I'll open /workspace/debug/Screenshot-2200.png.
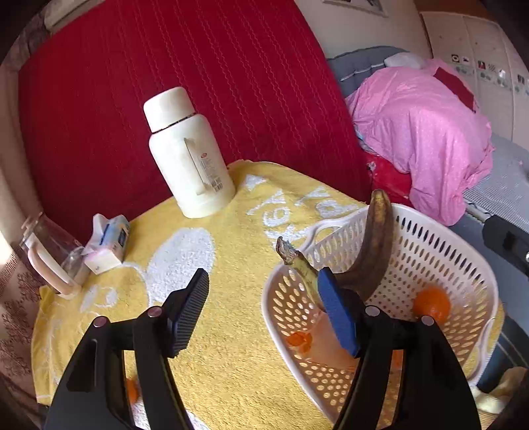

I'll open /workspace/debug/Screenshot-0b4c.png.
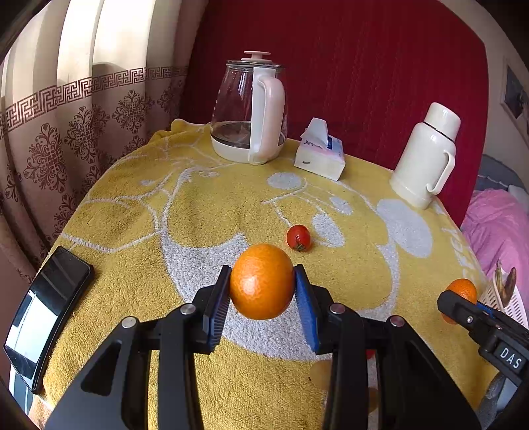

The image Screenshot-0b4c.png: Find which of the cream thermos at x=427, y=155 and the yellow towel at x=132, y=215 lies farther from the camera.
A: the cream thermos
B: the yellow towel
A
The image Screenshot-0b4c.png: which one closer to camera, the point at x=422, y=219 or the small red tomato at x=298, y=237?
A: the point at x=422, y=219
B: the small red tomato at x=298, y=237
B
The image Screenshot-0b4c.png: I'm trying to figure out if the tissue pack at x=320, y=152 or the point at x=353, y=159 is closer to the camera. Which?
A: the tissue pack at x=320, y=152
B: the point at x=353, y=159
A
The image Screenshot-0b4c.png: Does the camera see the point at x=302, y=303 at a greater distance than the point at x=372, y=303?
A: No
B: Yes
A
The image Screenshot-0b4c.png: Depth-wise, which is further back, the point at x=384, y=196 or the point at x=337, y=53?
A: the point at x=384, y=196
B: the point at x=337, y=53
B
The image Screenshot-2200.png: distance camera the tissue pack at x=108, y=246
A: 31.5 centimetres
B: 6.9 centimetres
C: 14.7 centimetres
A
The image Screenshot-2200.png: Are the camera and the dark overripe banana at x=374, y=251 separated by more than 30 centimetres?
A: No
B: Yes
A
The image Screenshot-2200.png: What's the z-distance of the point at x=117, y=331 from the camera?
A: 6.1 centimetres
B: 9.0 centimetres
A
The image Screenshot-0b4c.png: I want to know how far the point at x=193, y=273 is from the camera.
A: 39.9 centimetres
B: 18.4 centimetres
B
